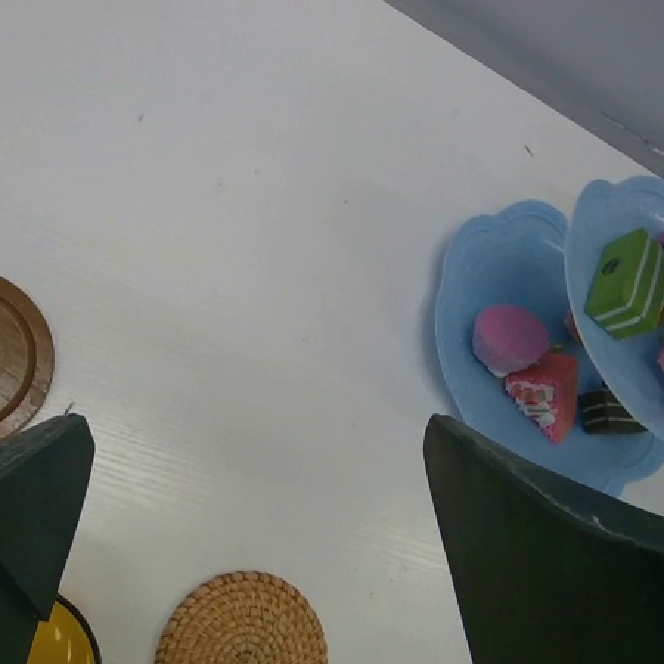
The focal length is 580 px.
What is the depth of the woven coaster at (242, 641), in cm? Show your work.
Actual size ≈ 10.3 cm
Edges: (160, 639), (325, 639)
Size in the image = 325 − 160 = 165 px
Depth = focal length × actual size / size in the image = 580 × 10.3 / 165 = 36.2 cm
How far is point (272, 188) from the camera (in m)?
0.435
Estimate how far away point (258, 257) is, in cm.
41.5
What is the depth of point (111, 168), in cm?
39.0
